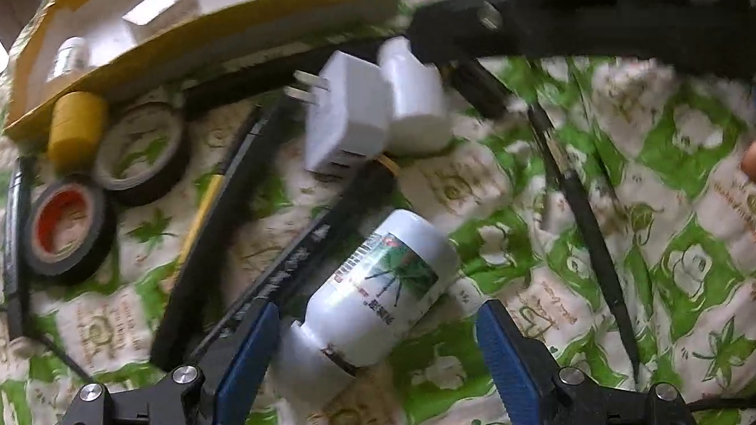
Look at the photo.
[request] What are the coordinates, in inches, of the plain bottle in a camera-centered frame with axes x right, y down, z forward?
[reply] (0.7, -2.1, 6.1)
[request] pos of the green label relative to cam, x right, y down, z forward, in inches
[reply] (0.1, 1.0, 4.4)
